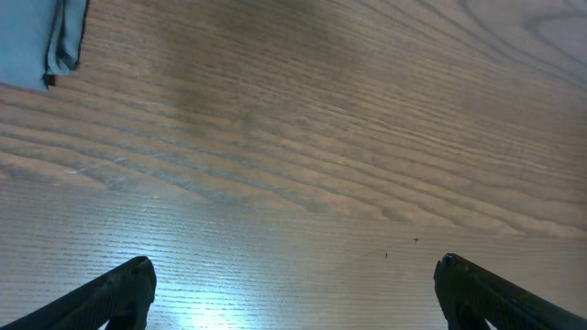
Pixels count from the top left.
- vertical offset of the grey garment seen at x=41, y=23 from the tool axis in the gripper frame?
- up: 7.1 cm
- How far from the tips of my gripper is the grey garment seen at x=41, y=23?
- 23.1 cm
